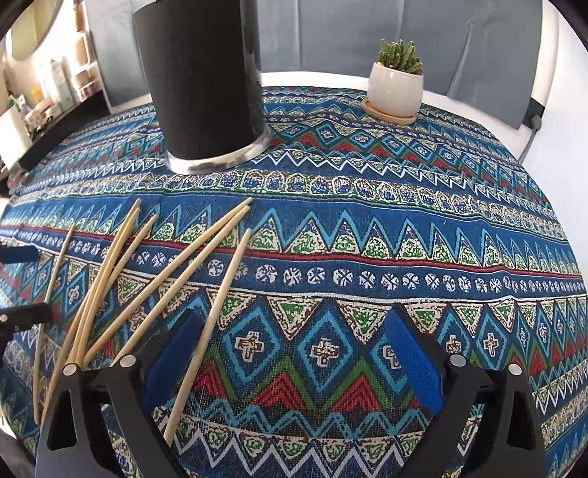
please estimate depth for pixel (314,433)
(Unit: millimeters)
Pixel (314,433) sits about 80 millimeters away.
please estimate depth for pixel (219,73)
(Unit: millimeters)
Pixel (219,73) sits about 140 millimeters away.
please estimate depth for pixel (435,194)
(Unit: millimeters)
Pixel (435,194) sits about 179 millimeters away.
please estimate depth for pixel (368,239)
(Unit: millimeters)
Pixel (368,239) sits about 148 millimeters away.
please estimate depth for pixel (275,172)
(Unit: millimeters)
Pixel (275,172) sits about 189 millimeters away.
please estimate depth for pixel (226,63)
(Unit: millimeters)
Pixel (226,63) sits about 136 millimeters away.
